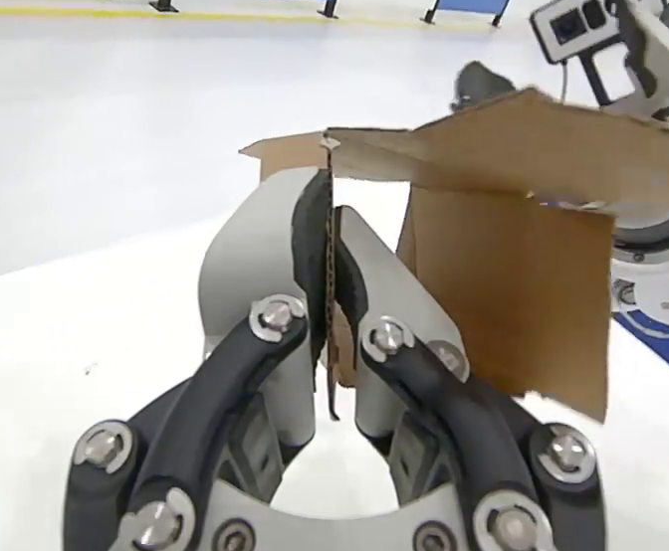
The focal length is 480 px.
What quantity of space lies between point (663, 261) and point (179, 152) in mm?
1718

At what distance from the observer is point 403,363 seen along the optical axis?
87 mm

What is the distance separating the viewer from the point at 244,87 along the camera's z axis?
7.465ft

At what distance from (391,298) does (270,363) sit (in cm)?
2.9

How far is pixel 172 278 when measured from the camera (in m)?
0.505

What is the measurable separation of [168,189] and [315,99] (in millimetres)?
1135

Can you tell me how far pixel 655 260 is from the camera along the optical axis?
0.877ft

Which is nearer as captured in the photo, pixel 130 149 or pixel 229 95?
pixel 130 149

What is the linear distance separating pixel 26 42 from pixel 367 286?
251.7 cm

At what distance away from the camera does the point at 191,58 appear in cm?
231.4

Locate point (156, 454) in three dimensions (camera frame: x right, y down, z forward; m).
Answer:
(-0.026, 0.026, 0.073)

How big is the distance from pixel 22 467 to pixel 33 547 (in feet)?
0.181

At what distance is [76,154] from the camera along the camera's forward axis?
5.100 ft

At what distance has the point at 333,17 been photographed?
11.488ft

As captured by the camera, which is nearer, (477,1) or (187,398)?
(187,398)

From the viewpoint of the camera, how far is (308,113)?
2.277 metres

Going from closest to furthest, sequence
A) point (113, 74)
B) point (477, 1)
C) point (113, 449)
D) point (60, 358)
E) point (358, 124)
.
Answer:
1. point (113, 449)
2. point (60, 358)
3. point (113, 74)
4. point (358, 124)
5. point (477, 1)

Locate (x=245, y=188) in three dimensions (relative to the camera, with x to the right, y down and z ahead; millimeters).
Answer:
(-325, -317, 1719)

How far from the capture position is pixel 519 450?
75 millimetres

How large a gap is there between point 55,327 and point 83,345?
1.25 inches

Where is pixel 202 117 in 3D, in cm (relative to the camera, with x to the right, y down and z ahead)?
(-56.1, -66.6, 195.3)

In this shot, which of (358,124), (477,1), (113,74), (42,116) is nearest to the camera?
(42,116)

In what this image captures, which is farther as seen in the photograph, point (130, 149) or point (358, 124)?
point (358, 124)
